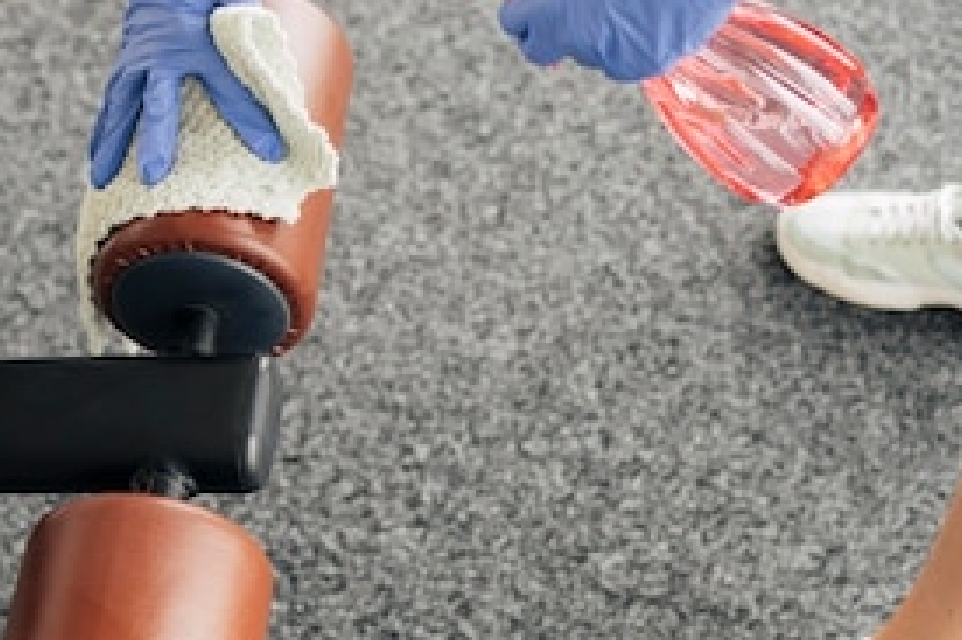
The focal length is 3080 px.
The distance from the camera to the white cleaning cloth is 1.41 metres.
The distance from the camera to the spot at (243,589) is 1.30 metres.
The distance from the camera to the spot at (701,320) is 2.03 metres.
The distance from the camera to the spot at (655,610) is 1.91 metres.
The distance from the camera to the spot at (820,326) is 2.03 metres.
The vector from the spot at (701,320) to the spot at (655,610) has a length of 0.22 metres.
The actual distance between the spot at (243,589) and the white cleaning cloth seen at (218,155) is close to 0.22 metres.
